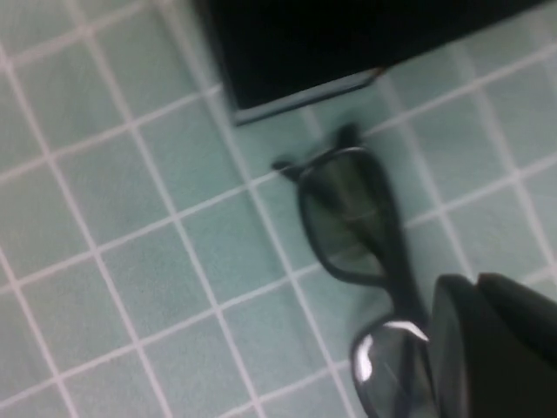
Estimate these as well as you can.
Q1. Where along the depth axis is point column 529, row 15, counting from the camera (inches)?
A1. That's 10 inches.

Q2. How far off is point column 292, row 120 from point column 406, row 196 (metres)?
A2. I get 0.07 metres.

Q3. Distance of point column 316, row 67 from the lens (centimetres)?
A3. It's about 23 centimetres away.

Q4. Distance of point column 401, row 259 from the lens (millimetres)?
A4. 260 millimetres or so.

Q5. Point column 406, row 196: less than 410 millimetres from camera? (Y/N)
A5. Y

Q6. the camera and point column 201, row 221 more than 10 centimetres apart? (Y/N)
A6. Y

